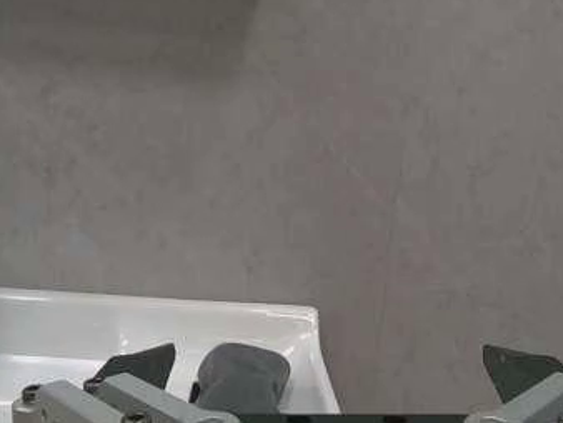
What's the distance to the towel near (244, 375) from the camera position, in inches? 23.4in
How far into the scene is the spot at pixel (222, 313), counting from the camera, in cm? 73.0cm
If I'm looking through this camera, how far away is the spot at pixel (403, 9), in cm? 70.3cm
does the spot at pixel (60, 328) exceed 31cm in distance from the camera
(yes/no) yes
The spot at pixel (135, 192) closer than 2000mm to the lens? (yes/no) yes
